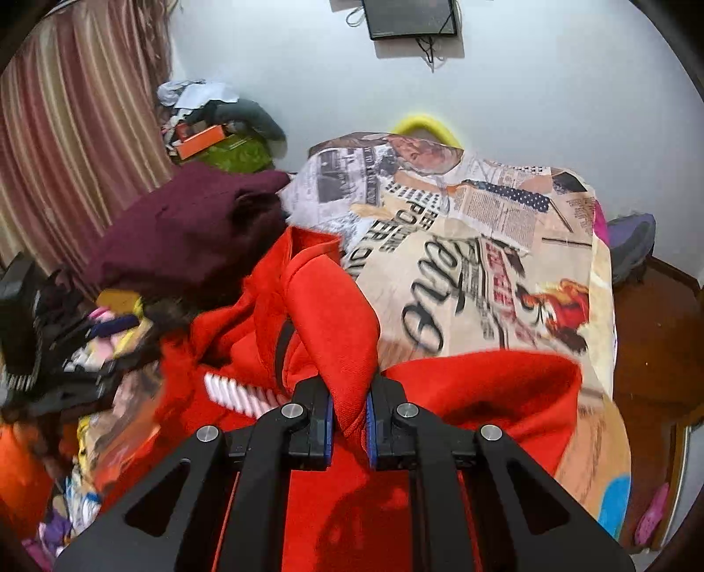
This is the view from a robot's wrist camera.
If I'm looking through this camera, how far away is the newspaper-print bedsheet near (484, 263)? Answer: ~0.383 m
If I'm looking through this camera, how far away is the spot at (161, 293)? Answer: ~0.265 m
What's the distance to the spot at (464, 84) from the camera position? Answer: ~0.846 m
Could you check if the spot at (319, 196) is closer to the camera than 0.7 m? Answer: yes
Does the camera see the spot at (302, 209) at a greater distance than the spot at (516, 339)? Answer: yes
Depth of the spot at (208, 298) from the viewer? Answer: ~0.292 m
I'm wondering how far the newspaper-print bedsheet near (484, 263) is from the spot at (208, 298). Answer: ~0.393 m
